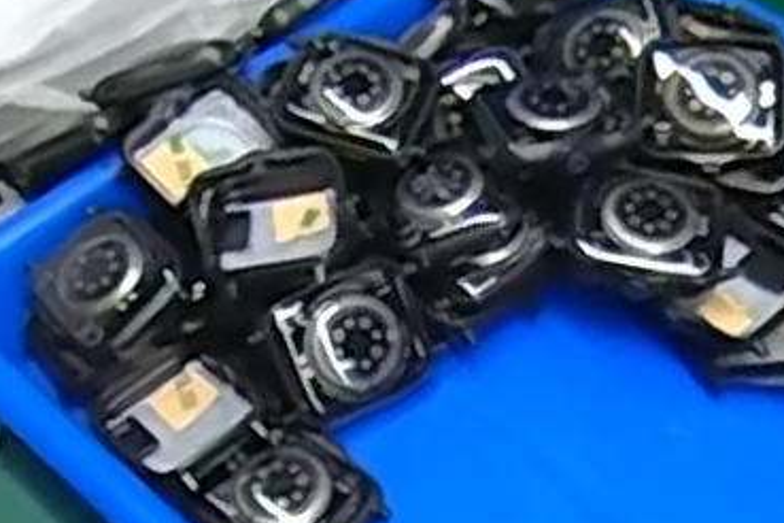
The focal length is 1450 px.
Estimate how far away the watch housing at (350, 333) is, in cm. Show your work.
Edge pixels: (283, 384), (420, 311)
True size ≈ 4.1 cm
Apparent size = √((420 - 283)² + (384 - 311)²) = 155 px
Distance = focal length · true size / apparent size = 1450 · 4.1 / 155 = 38.4 cm
